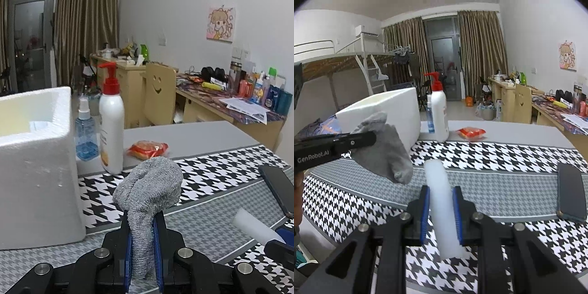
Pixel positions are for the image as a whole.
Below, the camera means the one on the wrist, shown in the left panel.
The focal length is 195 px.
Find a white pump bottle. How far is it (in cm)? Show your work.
Position in the image: (111, 128)
Endpoints: (101, 118), (124, 118)
Span in the image = 124 - 101 = 23 px
Actual span: about 3.9 cm
Depth = focal length * actual span / span in the image = 195 * 3.9 / 23 = 33.1 cm
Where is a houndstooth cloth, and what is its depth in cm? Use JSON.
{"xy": [220, 169], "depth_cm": 41.0}
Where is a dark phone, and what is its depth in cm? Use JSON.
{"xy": [283, 191], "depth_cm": 33.9}
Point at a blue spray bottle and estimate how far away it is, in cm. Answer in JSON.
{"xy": [86, 134], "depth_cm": 37.1}
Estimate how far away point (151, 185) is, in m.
0.111
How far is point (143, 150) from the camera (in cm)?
40.9
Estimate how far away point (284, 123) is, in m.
0.971
